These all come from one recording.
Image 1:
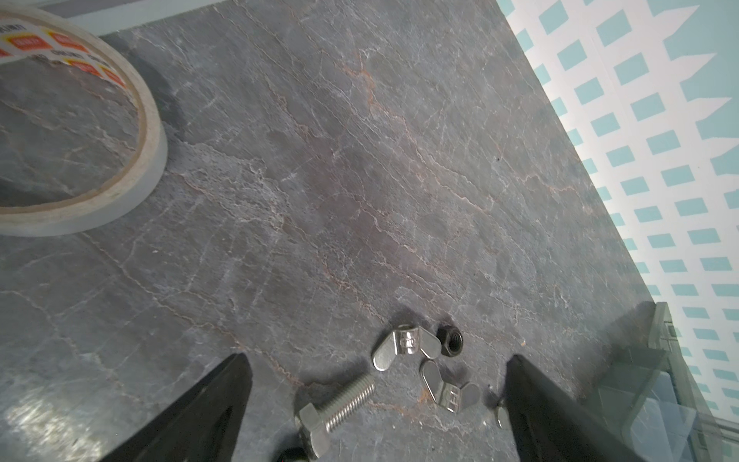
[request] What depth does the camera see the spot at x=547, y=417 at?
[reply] approximately 6.9 cm
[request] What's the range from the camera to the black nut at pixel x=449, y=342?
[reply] approximately 22.4 cm
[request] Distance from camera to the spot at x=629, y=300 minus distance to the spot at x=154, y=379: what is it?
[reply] approximately 31.6 cm
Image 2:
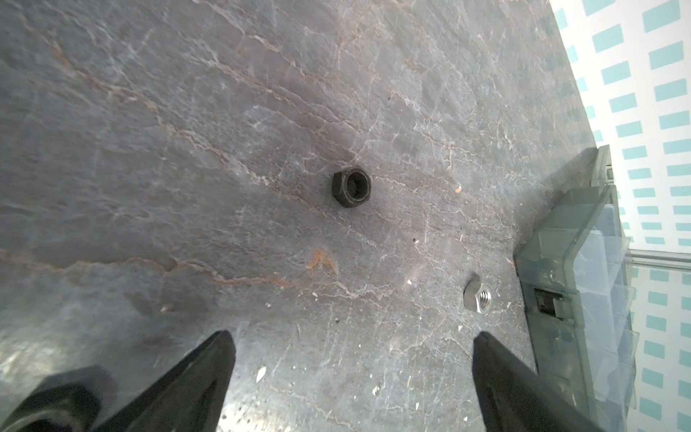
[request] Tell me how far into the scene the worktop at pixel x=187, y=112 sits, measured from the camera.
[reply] approximately 10.5 cm
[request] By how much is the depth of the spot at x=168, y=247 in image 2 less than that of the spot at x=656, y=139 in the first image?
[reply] 30.0 cm
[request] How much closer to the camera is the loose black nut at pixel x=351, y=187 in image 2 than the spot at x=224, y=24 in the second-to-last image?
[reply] 3.3 cm
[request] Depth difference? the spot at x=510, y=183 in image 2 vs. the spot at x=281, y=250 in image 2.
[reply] approximately 13.7 cm
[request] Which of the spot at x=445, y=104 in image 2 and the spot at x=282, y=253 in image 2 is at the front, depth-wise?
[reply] the spot at x=282, y=253 in image 2
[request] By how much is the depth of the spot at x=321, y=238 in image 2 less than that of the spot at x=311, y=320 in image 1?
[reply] 3.3 cm
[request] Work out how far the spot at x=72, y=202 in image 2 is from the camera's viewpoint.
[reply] approximately 8.6 cm
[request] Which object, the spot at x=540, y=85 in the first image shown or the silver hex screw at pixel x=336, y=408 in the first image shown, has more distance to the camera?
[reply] the spot at x=540, y=85 in the first image shown
